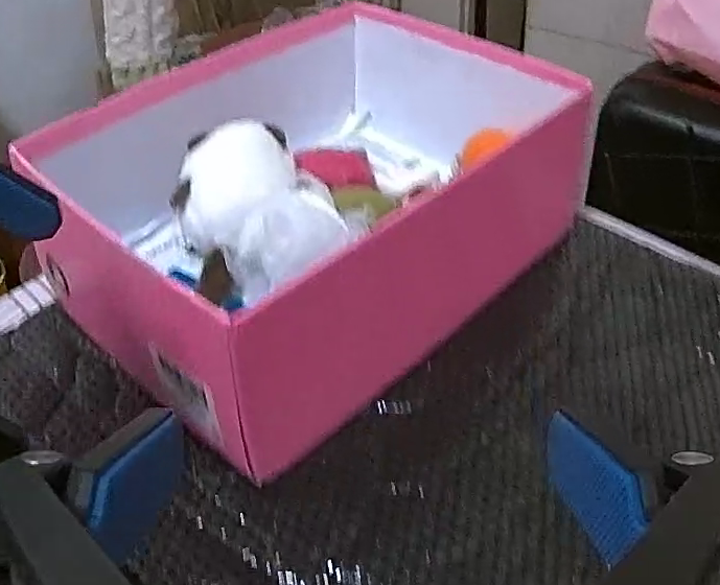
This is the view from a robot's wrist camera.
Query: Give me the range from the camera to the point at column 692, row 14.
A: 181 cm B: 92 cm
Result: B
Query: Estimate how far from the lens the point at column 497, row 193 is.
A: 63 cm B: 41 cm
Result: B
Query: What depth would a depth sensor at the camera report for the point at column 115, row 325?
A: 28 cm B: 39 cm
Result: B
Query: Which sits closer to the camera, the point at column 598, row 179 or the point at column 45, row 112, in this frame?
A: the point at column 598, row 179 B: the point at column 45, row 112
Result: A
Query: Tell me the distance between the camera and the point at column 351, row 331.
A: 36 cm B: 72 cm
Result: A
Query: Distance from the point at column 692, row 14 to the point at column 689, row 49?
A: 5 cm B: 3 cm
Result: A
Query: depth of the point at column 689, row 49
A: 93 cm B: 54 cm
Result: A
